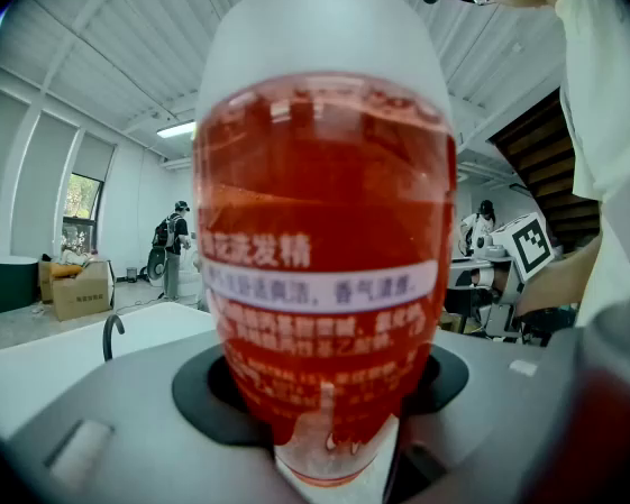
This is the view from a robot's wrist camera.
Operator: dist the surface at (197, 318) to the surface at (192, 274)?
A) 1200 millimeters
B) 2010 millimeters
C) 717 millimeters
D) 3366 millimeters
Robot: B
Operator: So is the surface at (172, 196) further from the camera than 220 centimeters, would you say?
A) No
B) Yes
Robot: B
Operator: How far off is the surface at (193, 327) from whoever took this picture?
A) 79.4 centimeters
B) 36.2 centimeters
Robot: A
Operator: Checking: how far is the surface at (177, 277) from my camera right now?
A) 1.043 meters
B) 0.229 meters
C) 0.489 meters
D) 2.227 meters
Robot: D
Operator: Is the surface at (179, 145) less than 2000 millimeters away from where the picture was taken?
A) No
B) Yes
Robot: A
